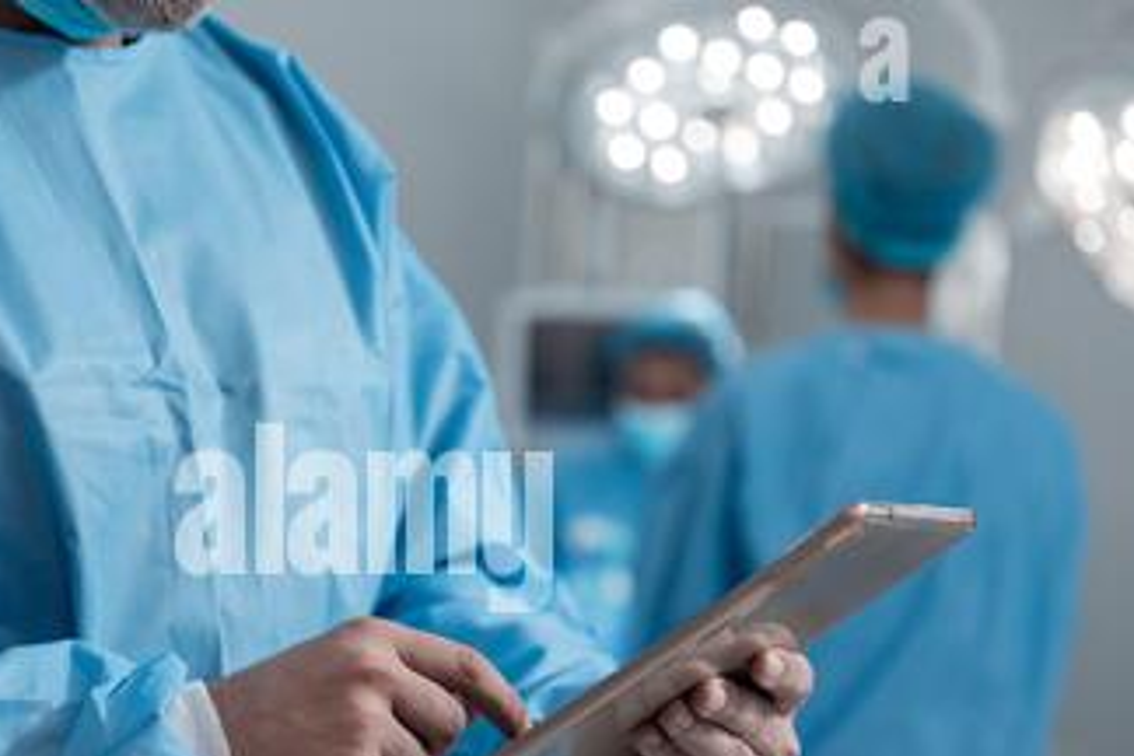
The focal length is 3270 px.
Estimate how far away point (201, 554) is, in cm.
155.8
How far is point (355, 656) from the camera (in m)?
1.44
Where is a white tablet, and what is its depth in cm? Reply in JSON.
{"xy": [708, 652], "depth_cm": 145.3}
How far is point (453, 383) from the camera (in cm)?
173.9
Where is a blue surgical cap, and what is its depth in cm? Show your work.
Position in the image: (911, 176)
Edges: (883, 267), (939, 89)
Size in the image = √((939 - 883)² + (267 - 89)²) = 187 px
Physical size ≈ 17.0 cm
Depth = focal length · physical size / size in the image = 3270 · 17.0 / 187 = 297.3 cm
